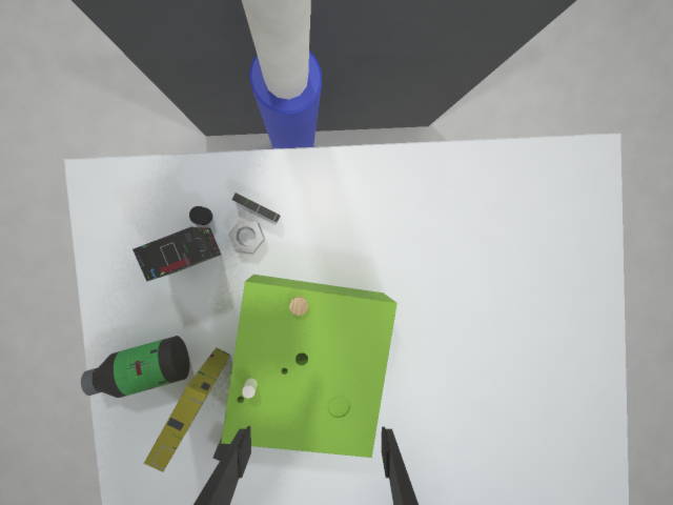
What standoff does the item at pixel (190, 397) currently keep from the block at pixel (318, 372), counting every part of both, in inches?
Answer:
0.6 inches
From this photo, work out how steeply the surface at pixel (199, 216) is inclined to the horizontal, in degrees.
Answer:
0 degrees
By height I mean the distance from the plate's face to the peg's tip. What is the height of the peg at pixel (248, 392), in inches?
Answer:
0.8 inches
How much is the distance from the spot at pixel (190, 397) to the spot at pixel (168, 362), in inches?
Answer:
3.3 inches
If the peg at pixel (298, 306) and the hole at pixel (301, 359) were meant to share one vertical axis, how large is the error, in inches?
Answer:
2.5 inches
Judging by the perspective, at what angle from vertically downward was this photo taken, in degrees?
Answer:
6 degrees
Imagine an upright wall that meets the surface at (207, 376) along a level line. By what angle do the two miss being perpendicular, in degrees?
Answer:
90 degrees
